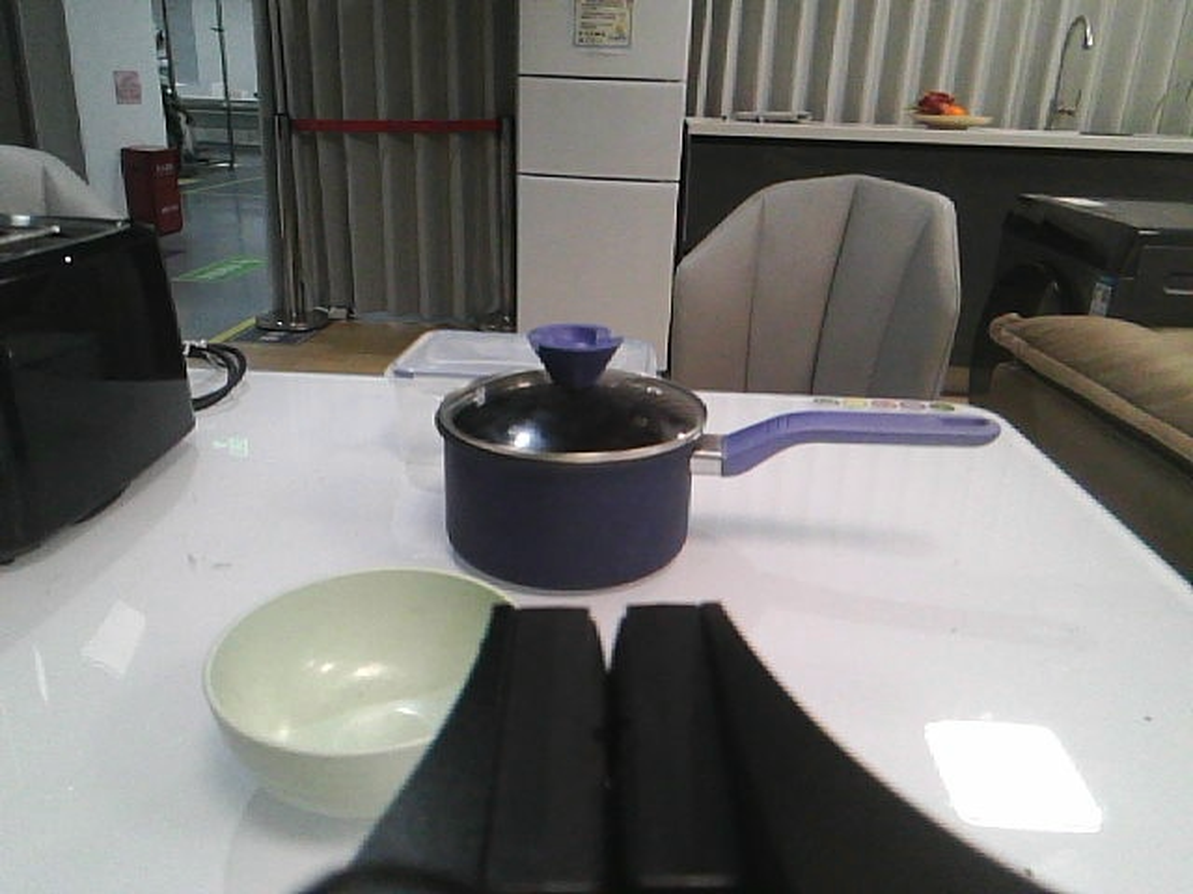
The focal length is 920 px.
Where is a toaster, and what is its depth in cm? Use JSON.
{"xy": [94, 367], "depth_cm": 60.1}
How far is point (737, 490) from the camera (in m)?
0.706
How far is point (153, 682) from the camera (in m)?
0.459
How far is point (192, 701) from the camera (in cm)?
44.6
